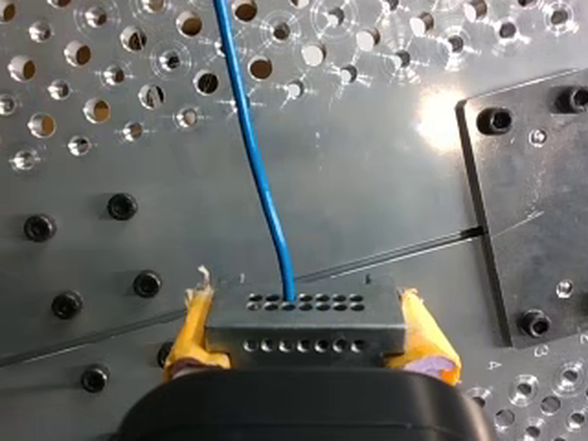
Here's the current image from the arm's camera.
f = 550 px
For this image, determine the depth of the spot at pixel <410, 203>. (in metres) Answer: 0.212 m
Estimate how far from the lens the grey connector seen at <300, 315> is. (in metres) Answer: 0.114 m
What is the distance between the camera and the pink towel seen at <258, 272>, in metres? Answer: not in this picture
